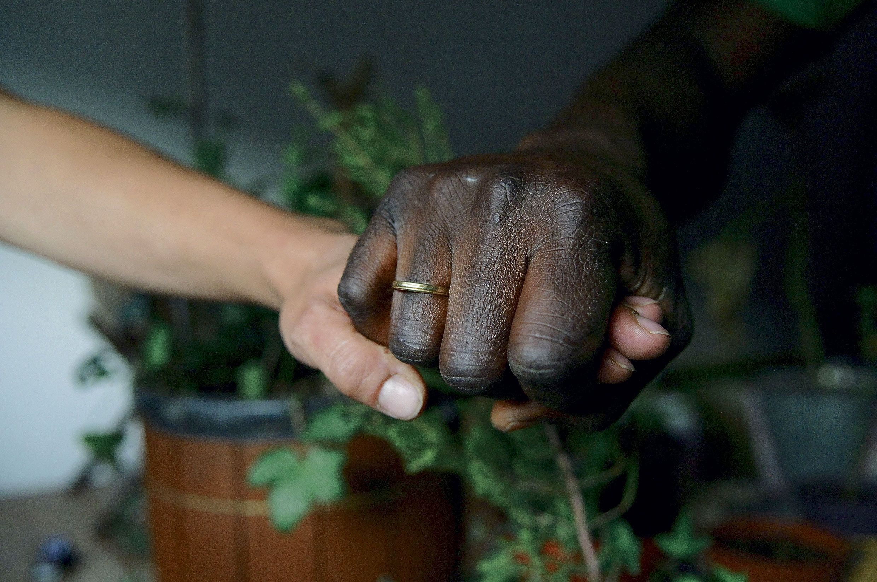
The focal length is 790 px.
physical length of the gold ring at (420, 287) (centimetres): 2.0
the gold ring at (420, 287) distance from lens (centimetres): 28.6
